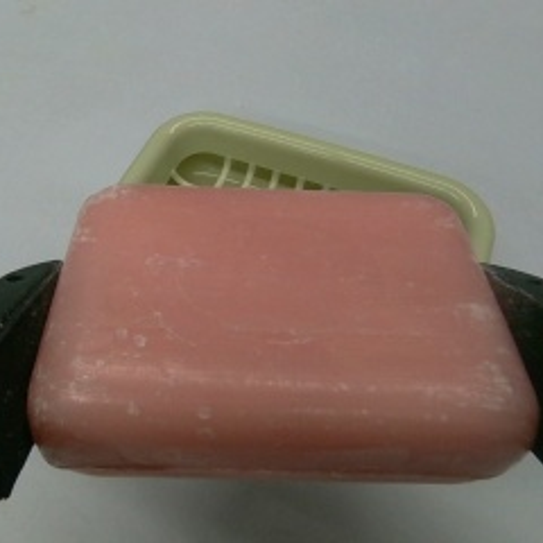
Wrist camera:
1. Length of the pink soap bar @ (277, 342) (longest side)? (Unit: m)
about 0.070 meters
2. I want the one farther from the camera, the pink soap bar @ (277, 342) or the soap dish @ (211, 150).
the soap dish
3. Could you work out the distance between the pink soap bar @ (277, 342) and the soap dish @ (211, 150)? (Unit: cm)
about 13.1 centimeters
